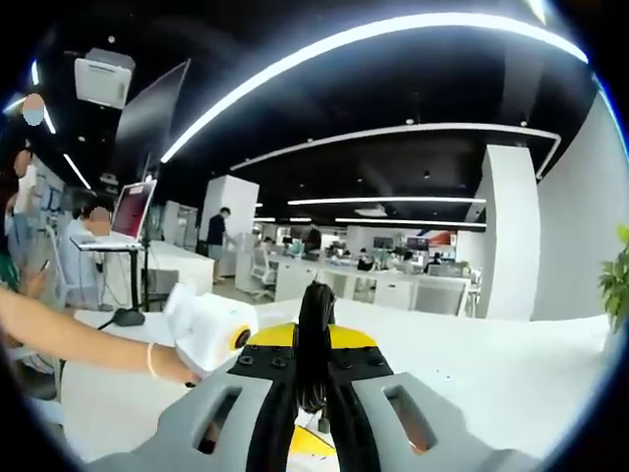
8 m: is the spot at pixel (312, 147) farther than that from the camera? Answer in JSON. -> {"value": false}
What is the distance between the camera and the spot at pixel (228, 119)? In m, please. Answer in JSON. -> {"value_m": 2.69}
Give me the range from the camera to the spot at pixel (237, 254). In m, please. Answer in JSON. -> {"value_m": 3.85}
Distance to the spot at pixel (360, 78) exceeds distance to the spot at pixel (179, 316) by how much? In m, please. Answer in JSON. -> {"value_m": 1.60}
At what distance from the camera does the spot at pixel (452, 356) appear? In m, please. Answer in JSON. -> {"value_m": 0.40}
